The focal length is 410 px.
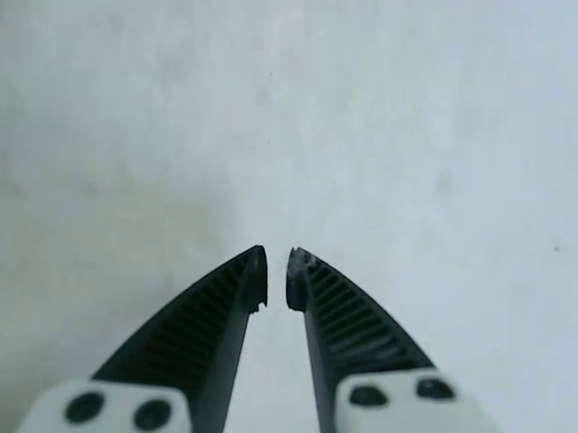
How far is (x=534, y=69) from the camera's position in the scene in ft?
0.730

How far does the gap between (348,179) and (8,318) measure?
144 millimetres

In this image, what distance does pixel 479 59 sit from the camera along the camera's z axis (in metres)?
0.212

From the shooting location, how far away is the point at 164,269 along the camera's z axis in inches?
6.32

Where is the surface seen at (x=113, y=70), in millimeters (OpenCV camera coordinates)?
(-72, -57, 161)

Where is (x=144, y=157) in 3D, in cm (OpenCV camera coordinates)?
(-6.1, -2.4, 16.2)

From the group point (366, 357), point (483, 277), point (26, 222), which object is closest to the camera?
point (366, 357)

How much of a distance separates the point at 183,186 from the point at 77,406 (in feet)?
0.338

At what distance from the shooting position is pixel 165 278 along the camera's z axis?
16.0 centimetres

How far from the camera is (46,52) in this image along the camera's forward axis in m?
0.154

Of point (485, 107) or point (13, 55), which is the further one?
point (485, 107)

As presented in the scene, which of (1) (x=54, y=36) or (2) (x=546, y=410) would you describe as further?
(2) (x=546, y=410)

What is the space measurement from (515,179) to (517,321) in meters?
0.076

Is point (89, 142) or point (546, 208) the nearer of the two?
point (89, 142)

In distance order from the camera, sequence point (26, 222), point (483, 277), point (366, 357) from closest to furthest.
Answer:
point (366, 357) < point (26, 222) < point (483, 277)

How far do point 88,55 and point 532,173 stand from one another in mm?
218

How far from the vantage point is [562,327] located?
225 mm

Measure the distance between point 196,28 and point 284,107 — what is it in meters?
0.049

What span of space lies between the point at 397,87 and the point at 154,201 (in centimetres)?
12.5

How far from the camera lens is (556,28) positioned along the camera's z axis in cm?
23.0

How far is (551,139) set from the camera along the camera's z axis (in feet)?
0.730

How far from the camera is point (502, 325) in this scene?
0.216 metres

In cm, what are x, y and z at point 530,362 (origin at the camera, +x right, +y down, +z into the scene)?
(12.7, 7.9, 22.2)
